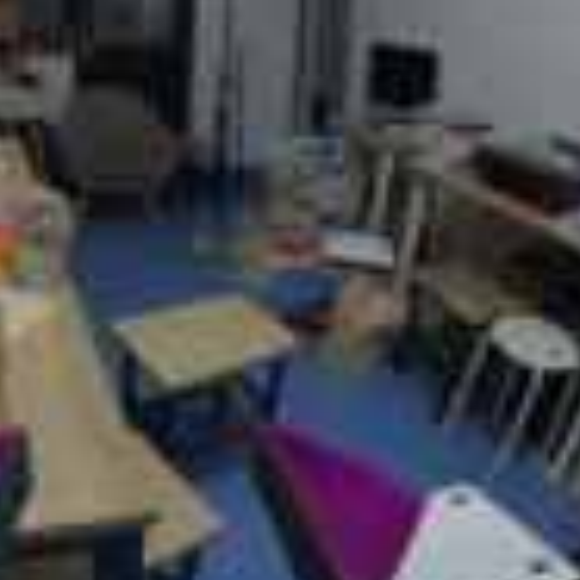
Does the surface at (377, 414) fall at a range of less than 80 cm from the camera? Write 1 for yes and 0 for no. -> 0
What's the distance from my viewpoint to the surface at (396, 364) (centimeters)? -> 221.4 cm.
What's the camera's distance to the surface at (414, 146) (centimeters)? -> 250.4 cm.
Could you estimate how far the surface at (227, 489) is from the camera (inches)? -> 60.9 in.
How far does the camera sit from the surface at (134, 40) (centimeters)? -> 348.6 cm.
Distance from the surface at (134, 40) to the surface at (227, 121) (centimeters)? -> 97.8 cm.
